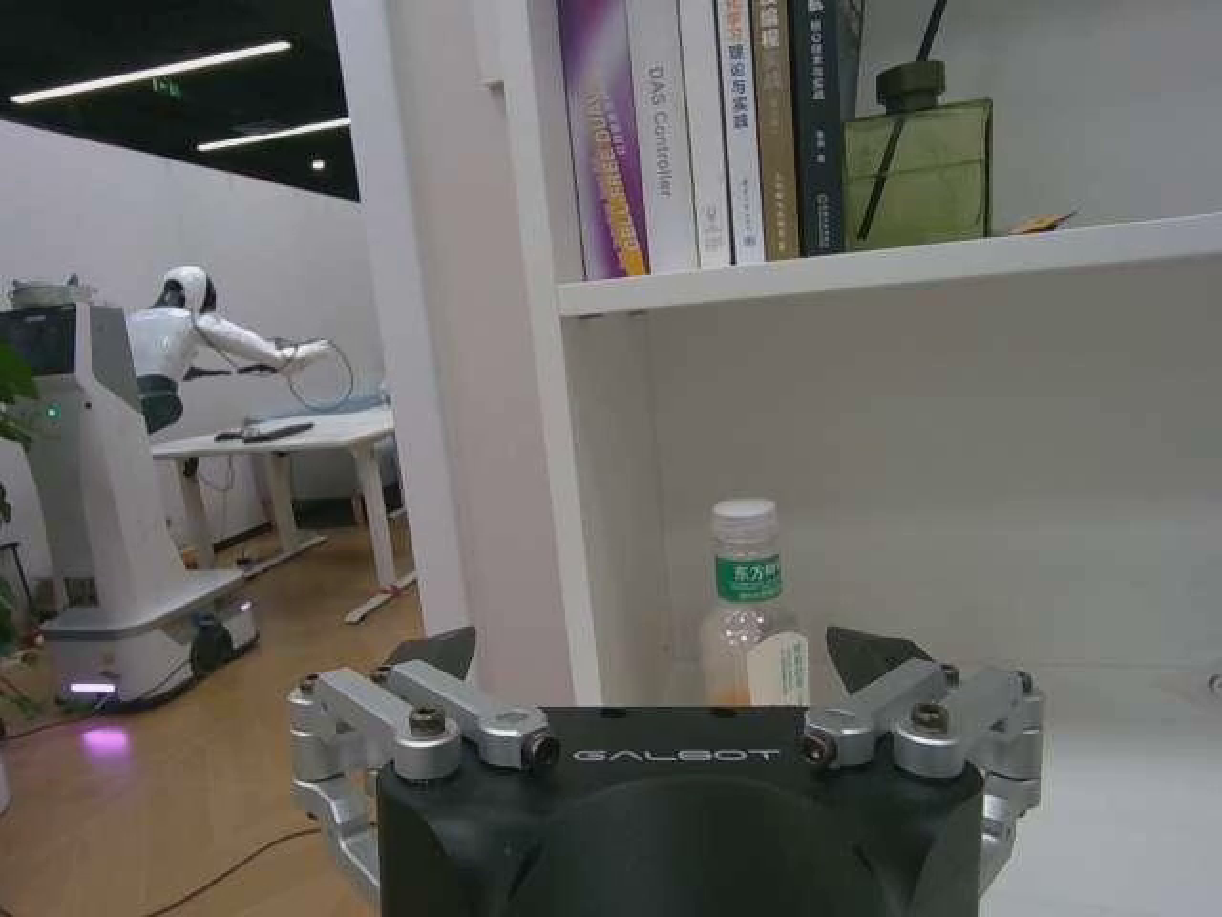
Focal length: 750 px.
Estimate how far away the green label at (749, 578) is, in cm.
45.2
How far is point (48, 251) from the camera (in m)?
3.40
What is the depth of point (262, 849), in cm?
167.3
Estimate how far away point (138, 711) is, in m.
2.40
